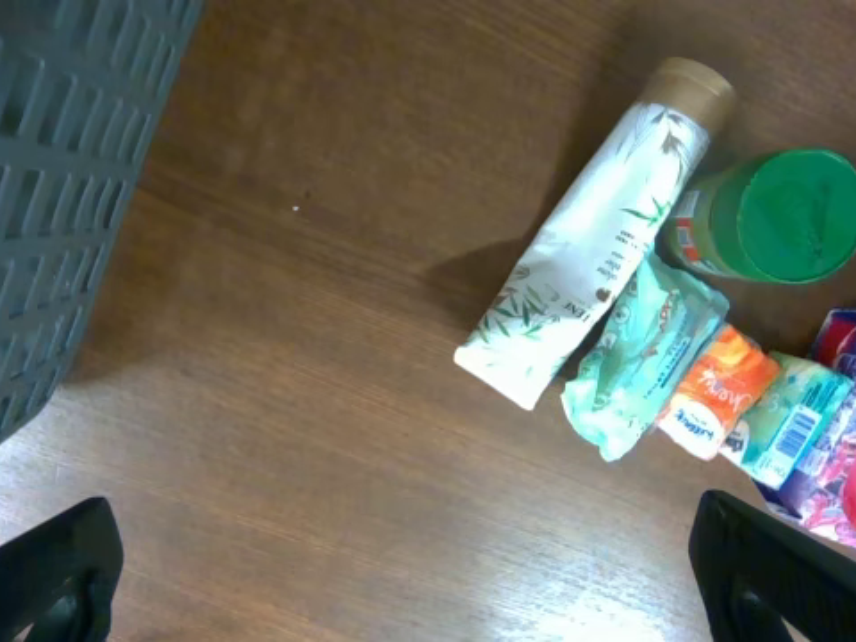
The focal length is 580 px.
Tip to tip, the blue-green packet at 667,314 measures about 11.6 centimeters.
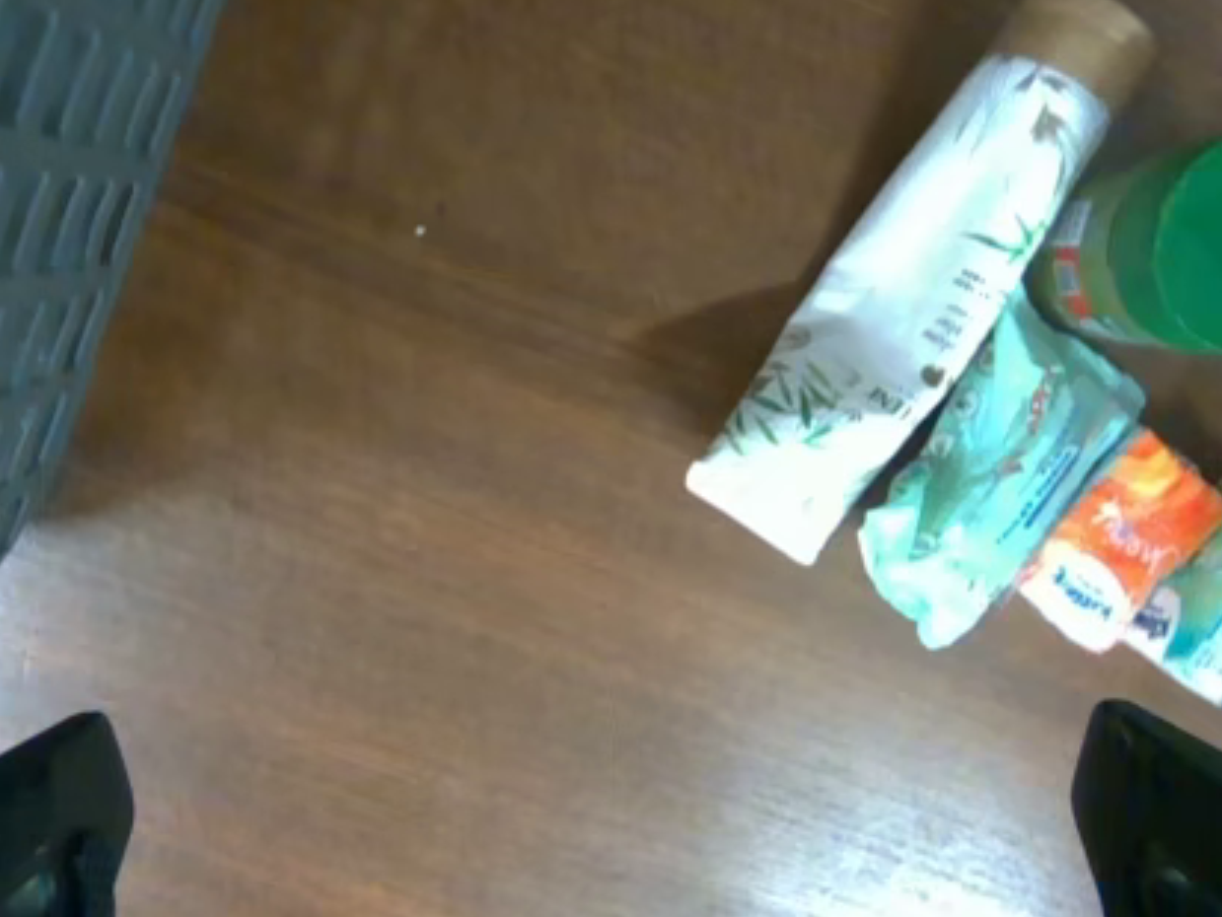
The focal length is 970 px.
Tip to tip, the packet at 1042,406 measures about 11.9 centimeters.
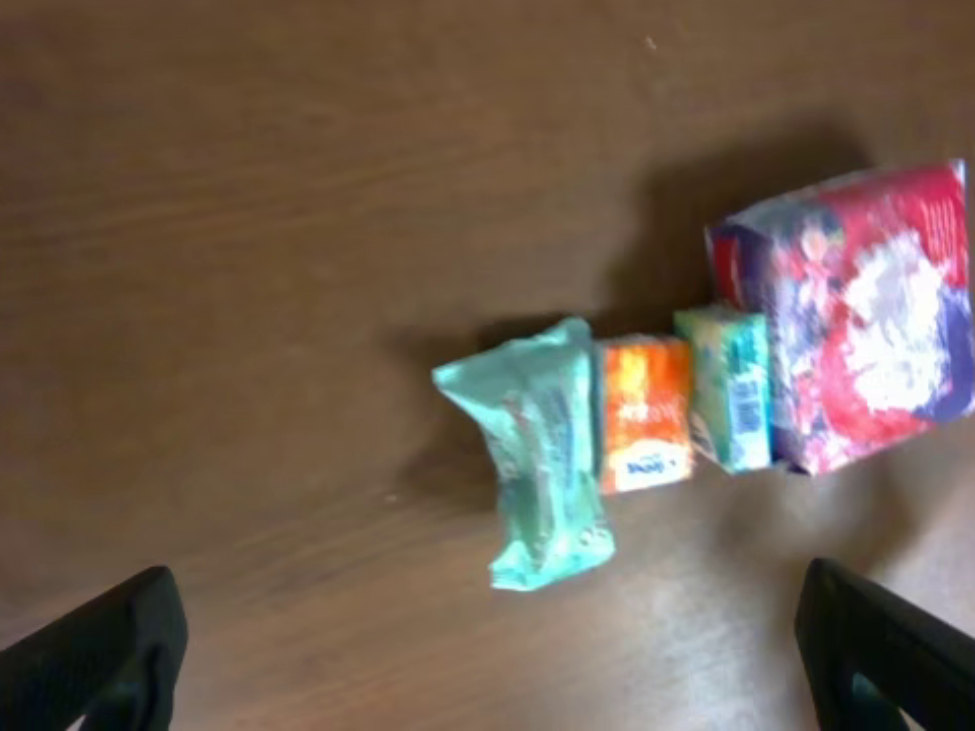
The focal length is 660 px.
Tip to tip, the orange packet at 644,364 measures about 7.6 centimeters.
